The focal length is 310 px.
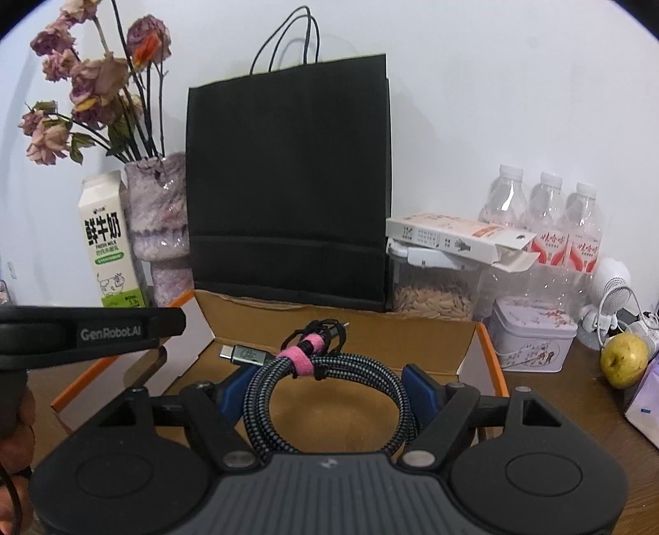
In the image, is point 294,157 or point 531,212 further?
point 531,212

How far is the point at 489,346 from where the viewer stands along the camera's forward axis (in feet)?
0.783

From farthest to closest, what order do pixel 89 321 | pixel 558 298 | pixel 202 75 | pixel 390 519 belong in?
pixel 202 75
pixel 558 298
pixel 89 321
pixel 390 519

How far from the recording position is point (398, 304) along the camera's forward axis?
352 mm

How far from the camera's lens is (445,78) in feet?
1.005

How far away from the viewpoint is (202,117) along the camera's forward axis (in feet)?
0.990

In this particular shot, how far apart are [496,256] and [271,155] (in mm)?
253

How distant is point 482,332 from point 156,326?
0.856ft

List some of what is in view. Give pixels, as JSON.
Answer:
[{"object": "coiled cable", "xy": [325, 374]}]

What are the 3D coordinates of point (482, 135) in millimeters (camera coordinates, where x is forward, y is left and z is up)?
(328, -202, 215)

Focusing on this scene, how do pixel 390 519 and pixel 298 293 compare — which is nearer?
pixel 390 519

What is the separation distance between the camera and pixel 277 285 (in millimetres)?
368

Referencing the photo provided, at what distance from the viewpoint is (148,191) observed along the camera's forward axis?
1.112 feet

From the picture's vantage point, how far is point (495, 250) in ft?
0.835

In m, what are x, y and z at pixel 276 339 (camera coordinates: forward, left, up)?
(0.346, 0.063, -0.049)

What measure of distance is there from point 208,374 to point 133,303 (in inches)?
8.51

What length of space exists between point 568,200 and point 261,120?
41.6cm

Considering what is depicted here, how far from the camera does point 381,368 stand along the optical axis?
0.146m
